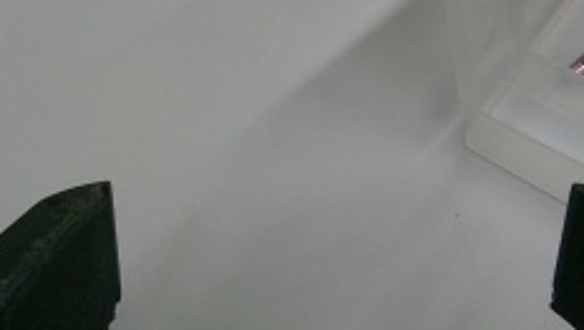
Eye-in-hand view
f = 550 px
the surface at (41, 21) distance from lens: 243mm
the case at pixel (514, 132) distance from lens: 214mm
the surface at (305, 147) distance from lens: 205mm
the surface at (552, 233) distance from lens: 187mm
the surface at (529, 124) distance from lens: 216mm
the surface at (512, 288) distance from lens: 174mm
